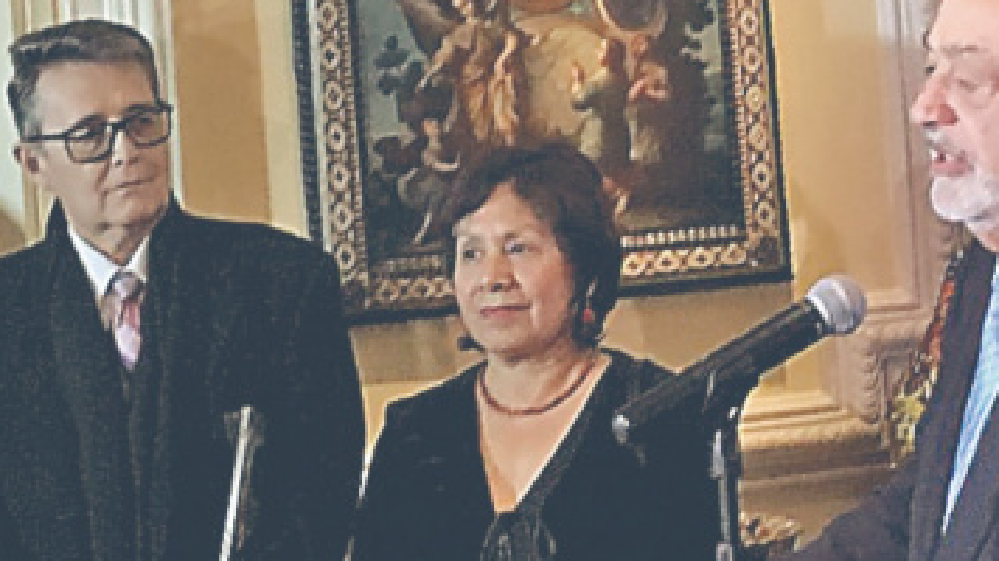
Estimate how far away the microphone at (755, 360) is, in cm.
251.2
